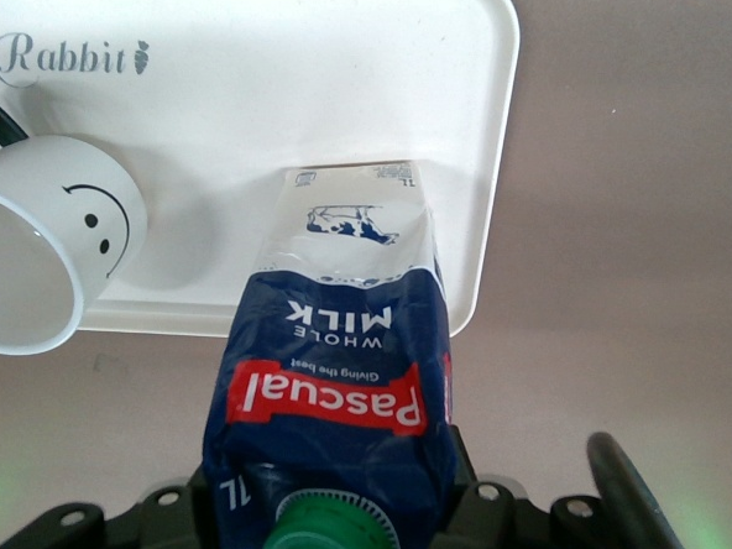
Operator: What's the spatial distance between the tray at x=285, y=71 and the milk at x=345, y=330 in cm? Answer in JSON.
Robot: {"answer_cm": 16.1}
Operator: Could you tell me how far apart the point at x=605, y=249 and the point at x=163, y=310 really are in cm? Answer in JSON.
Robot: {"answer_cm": 29.4}
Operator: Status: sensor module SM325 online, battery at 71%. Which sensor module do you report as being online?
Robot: The sensor module online is SM325.
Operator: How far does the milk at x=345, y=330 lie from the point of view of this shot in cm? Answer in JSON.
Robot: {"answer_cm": 15.1}
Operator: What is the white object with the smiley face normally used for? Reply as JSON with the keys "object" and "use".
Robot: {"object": "mug", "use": "holding drinks"}
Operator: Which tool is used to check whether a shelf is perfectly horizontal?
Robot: A spirit level
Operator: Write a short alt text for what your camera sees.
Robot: A blue and white Pascual carton and a smiley-faced mug by a white tray on a plain surface.
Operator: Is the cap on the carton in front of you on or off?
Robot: It is on
